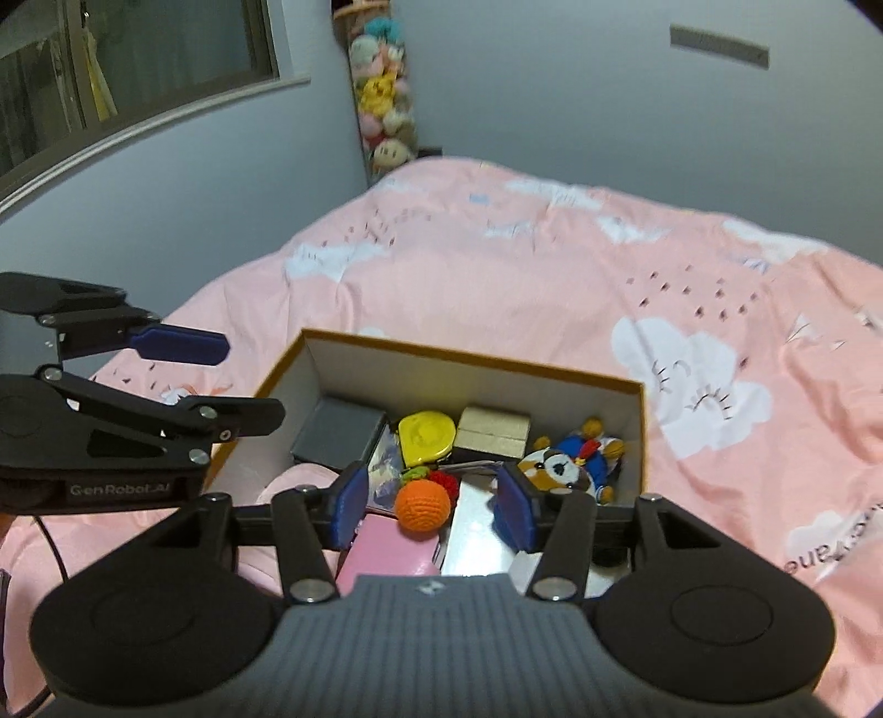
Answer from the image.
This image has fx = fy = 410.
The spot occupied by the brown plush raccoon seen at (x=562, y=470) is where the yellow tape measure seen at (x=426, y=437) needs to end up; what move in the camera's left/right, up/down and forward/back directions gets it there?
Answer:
Right by 9.7 centimeters / down by 1.4 centimeters / back by 7.4 centimeters.
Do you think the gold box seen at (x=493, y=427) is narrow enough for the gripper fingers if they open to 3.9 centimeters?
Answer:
No.
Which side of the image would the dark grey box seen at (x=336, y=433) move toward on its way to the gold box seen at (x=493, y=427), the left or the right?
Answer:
Right.
